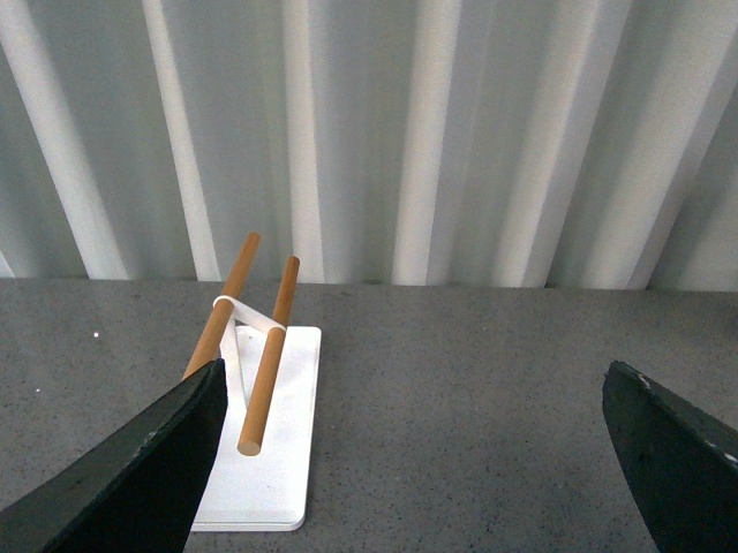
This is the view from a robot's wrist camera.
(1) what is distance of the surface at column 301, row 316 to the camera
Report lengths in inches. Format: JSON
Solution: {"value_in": 24.1}
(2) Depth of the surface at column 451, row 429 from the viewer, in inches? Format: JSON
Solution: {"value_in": 18.0}
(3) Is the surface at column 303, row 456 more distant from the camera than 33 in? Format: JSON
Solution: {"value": false}
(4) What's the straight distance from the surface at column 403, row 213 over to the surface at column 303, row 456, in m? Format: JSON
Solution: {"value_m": 0.351}
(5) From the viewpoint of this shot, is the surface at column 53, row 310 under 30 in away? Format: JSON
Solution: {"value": true}
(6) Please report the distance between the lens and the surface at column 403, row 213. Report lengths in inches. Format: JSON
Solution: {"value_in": 25.0}
